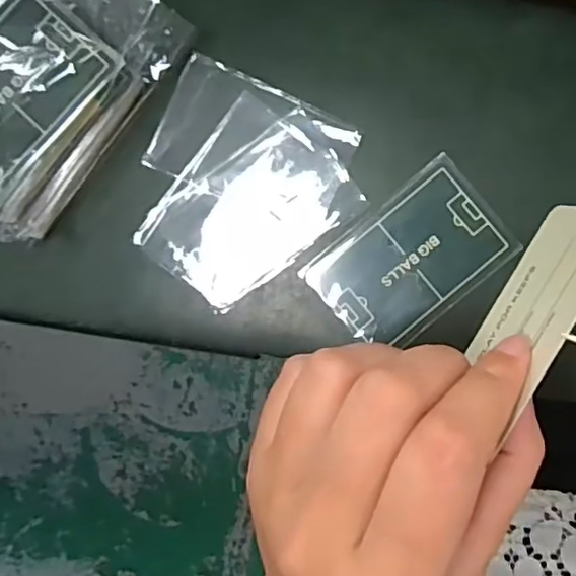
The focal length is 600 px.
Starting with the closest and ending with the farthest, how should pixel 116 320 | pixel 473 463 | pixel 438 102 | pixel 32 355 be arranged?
1. pixel 473 463
2. pixel 438 102
3. pixel 116 320
4. pixel 32 355

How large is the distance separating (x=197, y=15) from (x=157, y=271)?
12.0 centimetres

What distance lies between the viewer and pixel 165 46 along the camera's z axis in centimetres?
28.6

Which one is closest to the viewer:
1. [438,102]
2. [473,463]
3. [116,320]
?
[473,463]

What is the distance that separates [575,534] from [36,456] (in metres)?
1.021

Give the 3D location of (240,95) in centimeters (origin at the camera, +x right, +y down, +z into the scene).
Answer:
(-1.9, -9.0, 28.5)

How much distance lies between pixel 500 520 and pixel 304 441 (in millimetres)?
67

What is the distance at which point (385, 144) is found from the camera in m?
0.273

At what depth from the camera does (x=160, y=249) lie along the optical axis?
11.60 inches

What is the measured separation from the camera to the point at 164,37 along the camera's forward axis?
0.939 ft

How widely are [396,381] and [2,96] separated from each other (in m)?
0.220

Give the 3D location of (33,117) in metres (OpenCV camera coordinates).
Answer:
(-0.102, -0.073, 0.277)

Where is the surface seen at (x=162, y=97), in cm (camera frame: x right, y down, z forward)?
(-5.4, -8.9, 29.0)

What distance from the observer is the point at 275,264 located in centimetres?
28.6

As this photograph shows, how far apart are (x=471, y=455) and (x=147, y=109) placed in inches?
8.80

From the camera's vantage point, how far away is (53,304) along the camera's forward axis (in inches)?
12.29

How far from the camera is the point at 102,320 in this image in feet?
1.012

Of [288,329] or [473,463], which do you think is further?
[288,329]

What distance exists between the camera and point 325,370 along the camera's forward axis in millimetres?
159

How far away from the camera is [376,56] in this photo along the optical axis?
0.885 ft

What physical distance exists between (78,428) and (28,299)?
906 mm

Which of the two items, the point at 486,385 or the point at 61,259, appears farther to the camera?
the point at 61,259

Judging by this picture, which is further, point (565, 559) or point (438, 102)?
point (565, 559)
